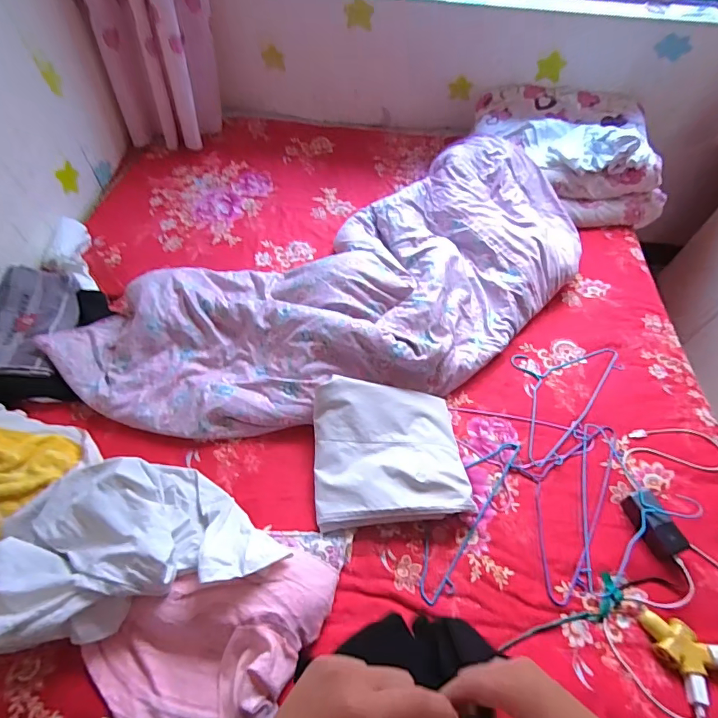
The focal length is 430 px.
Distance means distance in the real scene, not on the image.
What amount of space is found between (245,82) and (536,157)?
1077mm

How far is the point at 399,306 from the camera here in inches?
42.23

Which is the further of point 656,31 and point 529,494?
point 656,31

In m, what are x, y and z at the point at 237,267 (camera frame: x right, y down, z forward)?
(-0.369, -0.278, 1.310)

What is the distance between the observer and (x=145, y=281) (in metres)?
1.073

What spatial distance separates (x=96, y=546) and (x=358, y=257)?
33.74 inches

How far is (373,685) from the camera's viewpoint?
0.287 meters

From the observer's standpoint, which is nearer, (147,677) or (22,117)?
(147,677)

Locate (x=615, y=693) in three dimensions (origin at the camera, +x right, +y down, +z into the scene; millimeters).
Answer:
(430, 560, 724)

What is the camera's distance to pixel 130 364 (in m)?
1.015

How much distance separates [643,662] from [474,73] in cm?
175.3

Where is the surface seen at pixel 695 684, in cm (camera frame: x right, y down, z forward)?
(56.6, 54.8, 72.7)

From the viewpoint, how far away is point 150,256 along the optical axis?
1.288 metres

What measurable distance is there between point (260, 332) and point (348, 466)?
15.18 inches

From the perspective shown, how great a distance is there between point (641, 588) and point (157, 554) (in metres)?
0.900

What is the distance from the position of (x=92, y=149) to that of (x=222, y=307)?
826mm

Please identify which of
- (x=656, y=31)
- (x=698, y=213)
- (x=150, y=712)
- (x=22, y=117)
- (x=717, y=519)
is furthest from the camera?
(x=698, y=213)

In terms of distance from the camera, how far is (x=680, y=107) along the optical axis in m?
1.514

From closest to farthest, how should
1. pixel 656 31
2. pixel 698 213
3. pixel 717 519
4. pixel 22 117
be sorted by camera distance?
pixel 717 519 < pixel 22 117 < pixel 656 31 < pixel 698 213

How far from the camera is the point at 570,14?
4.591ft

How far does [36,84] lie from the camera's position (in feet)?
3.817

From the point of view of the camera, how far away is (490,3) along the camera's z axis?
1.398m

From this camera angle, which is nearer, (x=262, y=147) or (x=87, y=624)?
(x=87, y=624)
